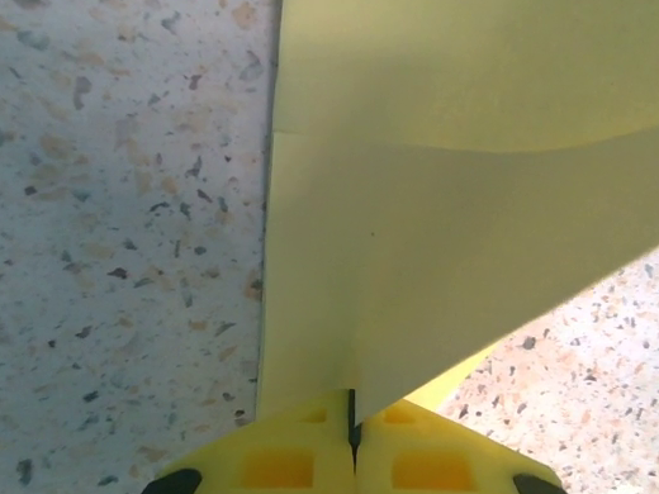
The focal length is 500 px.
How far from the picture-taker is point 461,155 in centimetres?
10.2

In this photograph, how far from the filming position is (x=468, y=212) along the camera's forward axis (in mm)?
102

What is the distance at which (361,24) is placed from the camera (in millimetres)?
91

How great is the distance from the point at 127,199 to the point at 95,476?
0.159 ft

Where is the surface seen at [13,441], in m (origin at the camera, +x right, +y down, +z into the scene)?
(-0.051, 0.031, 0.082)

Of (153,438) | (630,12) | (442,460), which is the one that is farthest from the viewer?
(630,12)

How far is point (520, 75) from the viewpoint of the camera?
0.344ft

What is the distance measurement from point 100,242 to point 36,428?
3.2 cm

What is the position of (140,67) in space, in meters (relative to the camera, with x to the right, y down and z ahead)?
(-0.031, -0.029, 0.080)

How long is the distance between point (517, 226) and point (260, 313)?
0.179 feet

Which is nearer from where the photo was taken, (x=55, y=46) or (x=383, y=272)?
(x=55, y=46)

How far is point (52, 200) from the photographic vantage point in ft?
0.26

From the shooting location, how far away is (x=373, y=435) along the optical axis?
0.236 ft

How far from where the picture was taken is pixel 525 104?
0.347 feet

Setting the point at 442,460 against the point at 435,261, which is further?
the point at 435,261

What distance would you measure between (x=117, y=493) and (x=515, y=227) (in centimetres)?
9.0

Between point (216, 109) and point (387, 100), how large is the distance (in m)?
0.03

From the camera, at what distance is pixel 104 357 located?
85 millimetres

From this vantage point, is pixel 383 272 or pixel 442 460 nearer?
pixel 442 460

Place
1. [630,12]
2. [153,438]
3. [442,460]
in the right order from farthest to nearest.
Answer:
[630,12] → [153,438] → [442,460]

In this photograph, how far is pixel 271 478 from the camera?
0.07m

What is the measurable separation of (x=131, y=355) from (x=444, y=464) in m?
0.05

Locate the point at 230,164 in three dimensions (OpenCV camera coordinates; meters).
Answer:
(-0.017, -0.015, 0.087)
